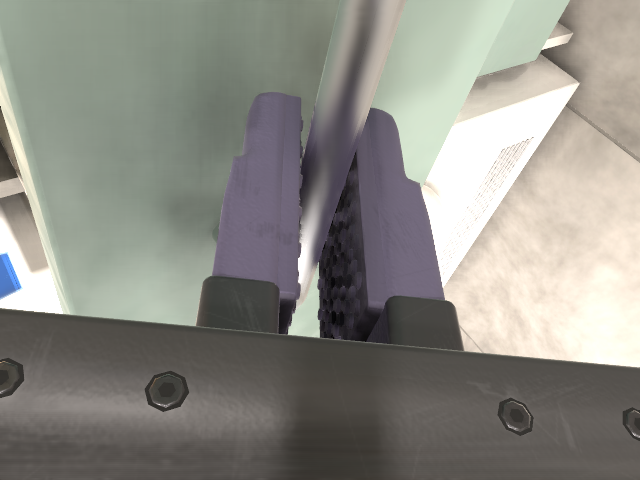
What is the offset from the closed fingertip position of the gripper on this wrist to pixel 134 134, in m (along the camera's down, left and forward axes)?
(-0.005, 0.039, -0.012)

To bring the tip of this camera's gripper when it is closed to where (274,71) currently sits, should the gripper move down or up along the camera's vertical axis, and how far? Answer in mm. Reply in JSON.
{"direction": "up", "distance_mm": 22}

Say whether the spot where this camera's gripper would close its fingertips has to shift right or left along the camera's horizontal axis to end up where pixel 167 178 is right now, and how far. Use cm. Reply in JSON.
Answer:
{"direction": "left", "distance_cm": 3.6}

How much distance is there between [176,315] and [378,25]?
0.134 m

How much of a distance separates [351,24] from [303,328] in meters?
0.205

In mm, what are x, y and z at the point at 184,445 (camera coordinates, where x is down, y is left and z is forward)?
(22, 15, 58)

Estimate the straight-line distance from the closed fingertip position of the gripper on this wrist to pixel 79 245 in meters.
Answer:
0.061

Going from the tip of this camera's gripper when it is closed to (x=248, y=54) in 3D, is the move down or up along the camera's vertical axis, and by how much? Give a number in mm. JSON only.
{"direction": "up", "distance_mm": 23}

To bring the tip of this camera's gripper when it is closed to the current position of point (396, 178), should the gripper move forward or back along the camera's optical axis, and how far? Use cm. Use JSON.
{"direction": "back", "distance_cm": 2.7}

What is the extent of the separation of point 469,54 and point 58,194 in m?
0.131

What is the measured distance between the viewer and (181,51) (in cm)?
10.9

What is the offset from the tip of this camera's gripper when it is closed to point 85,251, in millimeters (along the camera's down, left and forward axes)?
(21, 57, 6)

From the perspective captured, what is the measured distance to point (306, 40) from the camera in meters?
0.128

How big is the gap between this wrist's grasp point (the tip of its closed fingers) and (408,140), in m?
0.074

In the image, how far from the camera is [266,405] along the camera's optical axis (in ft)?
0.205

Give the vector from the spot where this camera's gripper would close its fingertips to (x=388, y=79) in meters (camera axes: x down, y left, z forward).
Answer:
(-0.029, -0.023, 0.029)

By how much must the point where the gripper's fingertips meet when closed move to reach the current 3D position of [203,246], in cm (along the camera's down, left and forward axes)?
(2.1, 3.4, 3.5)

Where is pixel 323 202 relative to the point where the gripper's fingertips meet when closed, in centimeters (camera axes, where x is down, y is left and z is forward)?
(1.1, -0.3, -1.9)

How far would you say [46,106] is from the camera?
0.330 feet

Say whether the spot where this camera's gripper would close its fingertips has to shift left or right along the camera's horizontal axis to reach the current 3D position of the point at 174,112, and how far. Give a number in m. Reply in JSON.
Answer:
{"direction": "left", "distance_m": 0.030}
